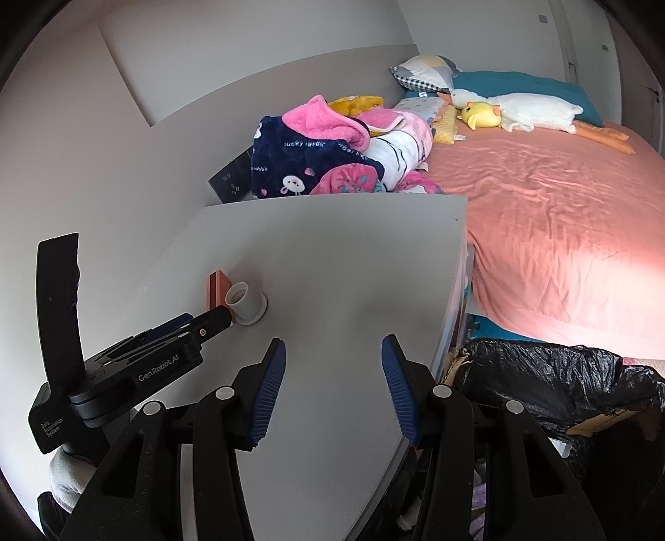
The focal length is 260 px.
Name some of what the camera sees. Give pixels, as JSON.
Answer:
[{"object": "black-lined bin", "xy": [561, 375]}, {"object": "bed", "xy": [561, 229]}]

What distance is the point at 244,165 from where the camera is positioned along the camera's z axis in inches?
21.23

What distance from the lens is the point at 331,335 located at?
6.99 inches

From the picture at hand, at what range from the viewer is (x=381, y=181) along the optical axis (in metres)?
0.53

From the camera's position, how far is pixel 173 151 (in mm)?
393

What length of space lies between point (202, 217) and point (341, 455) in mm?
467

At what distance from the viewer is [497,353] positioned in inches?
8.16

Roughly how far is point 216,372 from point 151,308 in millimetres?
204

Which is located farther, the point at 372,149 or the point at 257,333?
the point at 372,149

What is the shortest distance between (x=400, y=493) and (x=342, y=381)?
0.15 m

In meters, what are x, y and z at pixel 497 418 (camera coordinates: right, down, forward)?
(0.052, 0.044, 0.060)

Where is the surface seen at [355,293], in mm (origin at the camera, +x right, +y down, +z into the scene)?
(17, 9, 194)

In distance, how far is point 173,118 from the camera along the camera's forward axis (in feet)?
1.20

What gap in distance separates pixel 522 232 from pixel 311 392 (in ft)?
2.08

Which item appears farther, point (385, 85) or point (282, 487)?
point (385, 85)

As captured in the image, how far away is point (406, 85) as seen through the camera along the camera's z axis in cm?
122.2

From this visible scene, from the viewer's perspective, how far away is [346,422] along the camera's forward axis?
134mm

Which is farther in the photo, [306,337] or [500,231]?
[500,231]
